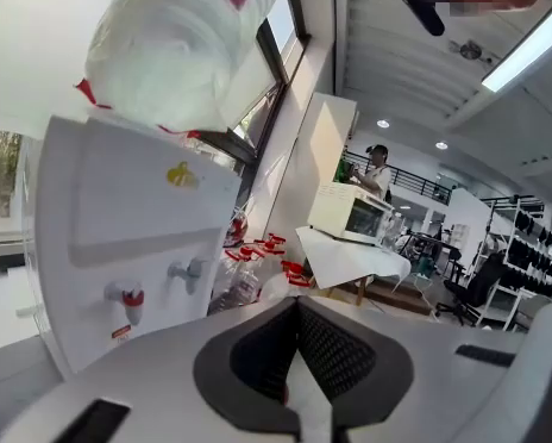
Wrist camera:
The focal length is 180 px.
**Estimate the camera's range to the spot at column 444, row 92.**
About 1.43 m.

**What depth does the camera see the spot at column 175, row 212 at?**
About 0.21 m.

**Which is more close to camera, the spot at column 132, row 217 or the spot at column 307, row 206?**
The spot at column 132, row 217.

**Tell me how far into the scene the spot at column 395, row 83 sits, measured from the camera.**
About 1.79 m.

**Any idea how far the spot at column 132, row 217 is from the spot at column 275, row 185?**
About 1.41 m.

